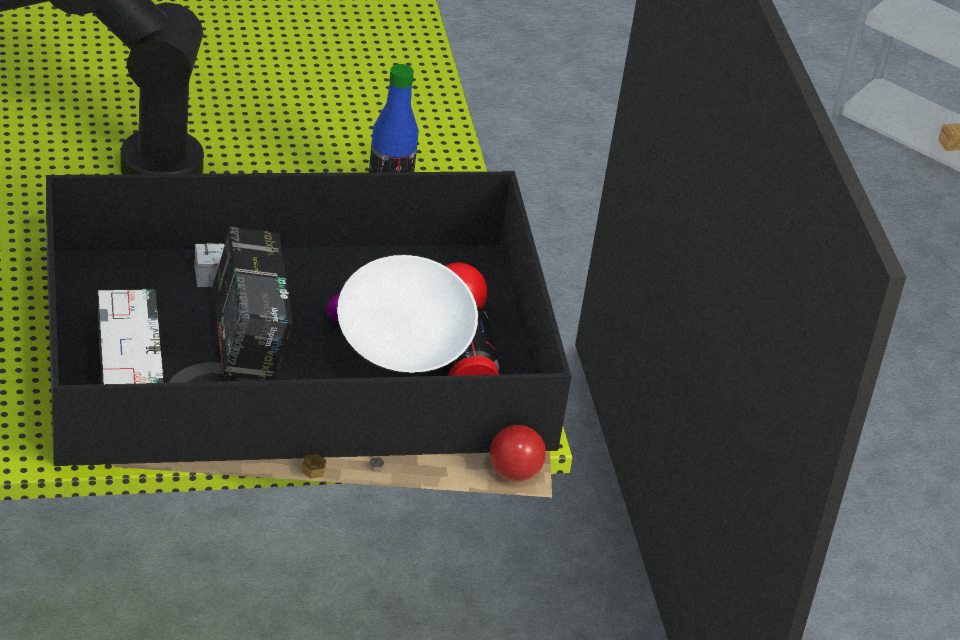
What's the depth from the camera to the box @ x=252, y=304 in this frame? 283 cm
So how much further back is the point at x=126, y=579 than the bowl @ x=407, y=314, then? 75 cm
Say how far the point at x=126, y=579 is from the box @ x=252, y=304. 100 cm
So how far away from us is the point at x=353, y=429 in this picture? 280 cm
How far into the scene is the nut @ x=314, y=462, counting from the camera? 281 cm
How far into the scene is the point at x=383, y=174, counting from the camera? 306 cm
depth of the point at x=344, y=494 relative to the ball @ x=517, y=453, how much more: 110 cm
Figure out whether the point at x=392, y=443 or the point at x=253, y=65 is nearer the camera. The point at x=392, y=443
